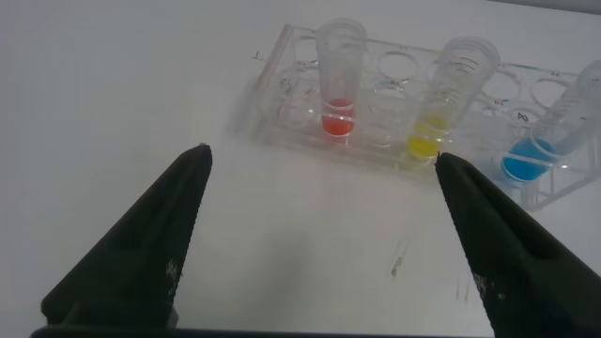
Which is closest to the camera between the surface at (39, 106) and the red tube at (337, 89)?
The red tube at (337, 89).
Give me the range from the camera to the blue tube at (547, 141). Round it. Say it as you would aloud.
Twenty-one centimetres.
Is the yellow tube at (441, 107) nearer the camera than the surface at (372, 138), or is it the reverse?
The yellow tube at (441, 107).
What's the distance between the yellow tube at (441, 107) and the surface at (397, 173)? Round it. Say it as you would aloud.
Eight centimetres.
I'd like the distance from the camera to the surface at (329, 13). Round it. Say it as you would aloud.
Thirty-seven centimetres.
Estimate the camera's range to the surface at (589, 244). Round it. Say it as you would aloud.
Twenty-three centimetres.
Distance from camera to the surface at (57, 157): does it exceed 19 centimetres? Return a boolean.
True
